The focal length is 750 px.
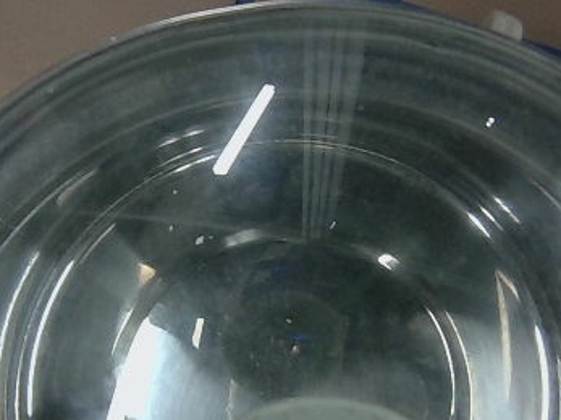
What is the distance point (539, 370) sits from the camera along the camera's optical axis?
0.841ft

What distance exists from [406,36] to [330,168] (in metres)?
0.07

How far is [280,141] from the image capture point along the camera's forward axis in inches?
8.62

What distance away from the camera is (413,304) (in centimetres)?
27.4

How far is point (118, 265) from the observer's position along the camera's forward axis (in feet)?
0.80

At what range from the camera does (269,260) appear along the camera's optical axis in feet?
0.90

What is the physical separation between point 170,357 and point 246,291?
0.04 metres

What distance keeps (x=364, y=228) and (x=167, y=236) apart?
68 millimetres

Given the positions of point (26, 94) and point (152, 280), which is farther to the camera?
point (152, 280)

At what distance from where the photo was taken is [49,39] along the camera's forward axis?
1.020 ft

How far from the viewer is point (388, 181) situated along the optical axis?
0.775ft

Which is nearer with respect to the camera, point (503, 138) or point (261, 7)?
point (261, 7)

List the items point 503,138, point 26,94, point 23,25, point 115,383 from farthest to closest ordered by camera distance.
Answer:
point 23,25, point 115,383, point 503,138, point 26,94

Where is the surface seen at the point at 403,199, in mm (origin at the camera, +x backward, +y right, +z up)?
(-242, 40, 3)

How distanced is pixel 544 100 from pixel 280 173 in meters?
0.09

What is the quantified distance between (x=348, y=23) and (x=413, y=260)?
4.45 inches

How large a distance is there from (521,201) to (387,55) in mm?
65

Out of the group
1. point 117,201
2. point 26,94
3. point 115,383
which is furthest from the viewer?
point 115,383

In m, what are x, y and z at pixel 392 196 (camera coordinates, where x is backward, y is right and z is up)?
(-0.242, 0.036, 0.004)

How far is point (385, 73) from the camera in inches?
7.36

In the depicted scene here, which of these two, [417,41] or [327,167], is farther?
[327,167]

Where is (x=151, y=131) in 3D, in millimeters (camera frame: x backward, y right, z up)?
(-195, -33, 20)

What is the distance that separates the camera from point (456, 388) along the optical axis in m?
0.27
